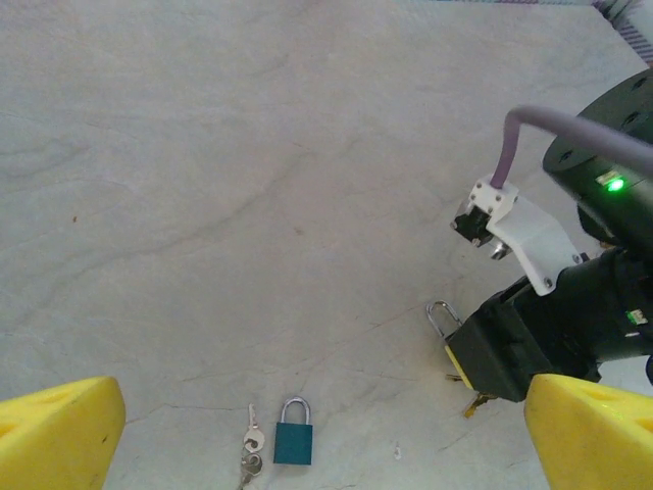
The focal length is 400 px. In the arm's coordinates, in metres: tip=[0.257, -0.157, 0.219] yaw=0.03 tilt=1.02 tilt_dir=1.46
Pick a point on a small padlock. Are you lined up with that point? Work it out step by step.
Small padlock: at (293, 441)
Going straight down, the gripper lands at: (257, 458)
Offset right in the picture ≈ 0.022 m
Offset up in the picture ≈ 0.009 m
Picture right, in the arm's axes = (cos(yaw), sin(yaw)) = (cos(0.03), sin(0.03)) = (1.000, 0.030)
Picture up, in the arm's axes = (-sin(yaw), cos(yaw)) = (-0.030, 1.000)
Move = offset right × picture right + offset up × picture up = 0.022 × (1.000, 0.030) + 0.009 × (-0.030, 1.000) = (0.022, 0.010) m
Goal = tip + move = (0.257, -0.157) + (0.022, 0.010) = (0.279, -0.147) m
Length of the move = √(0.022² + 0.010²) = 0.024 m
Lined up (within 0.02 m)? 0.024 ≥ 0.02, so no
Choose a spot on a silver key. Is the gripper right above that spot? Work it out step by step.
Silver key: at (255, 438)
Going straight down, the gripper lands at: (257, 458)
Offset right in the picture ≈ -0.003 m
Offset up in the picture ≈ 0.012 m
Picture right, in the arm's axes = (cos(yaw), sin(yaw)) = (cos(0.03), sin(0.03)) = (1.000, 0.030)
Picture up, in the arm's axes = (-sin(yaw), cos(yaw)) = (-0.030, 1.000)
Move = offset right × picture right + offset up × picture up = -0.003 × (1.000, 0.030) + 0.012 × (-0.030, 1.000) = (-0.003, 0.012) m
Goal = tip + move = (0.257, -0.157) + (-0.003, 0.012) = (0.254, -0.145) m
Length of the move = √((-0.003)² + 0.012²) = 0.012 m
Lined up (within 0.02 m)? 0.012 < 0.02, so yes
